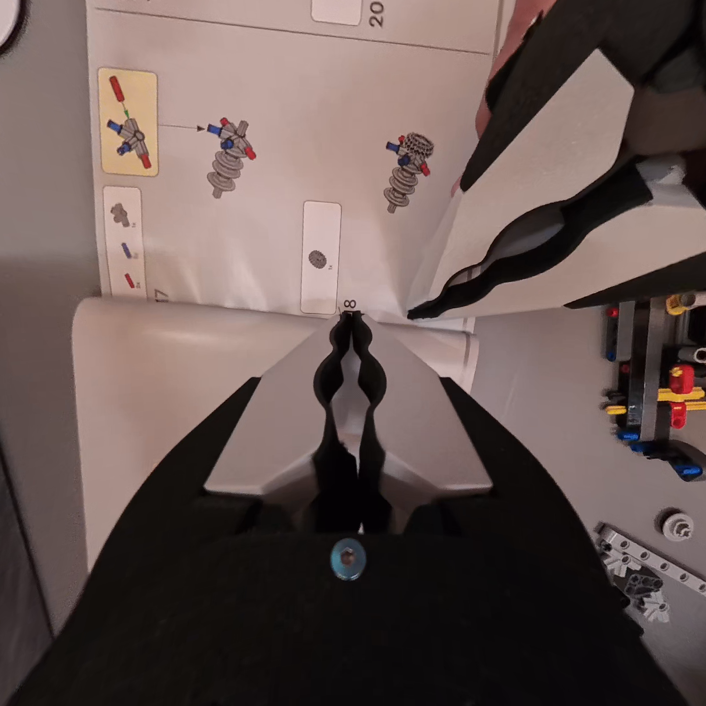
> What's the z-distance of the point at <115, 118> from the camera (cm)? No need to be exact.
14 cm
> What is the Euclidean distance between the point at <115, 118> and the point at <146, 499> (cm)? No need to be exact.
17 cm
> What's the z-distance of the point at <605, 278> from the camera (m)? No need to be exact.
0.10 m
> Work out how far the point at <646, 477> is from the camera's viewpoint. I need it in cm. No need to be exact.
18 cm
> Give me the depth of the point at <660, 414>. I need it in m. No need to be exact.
0.17 m
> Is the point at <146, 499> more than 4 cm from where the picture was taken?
yep
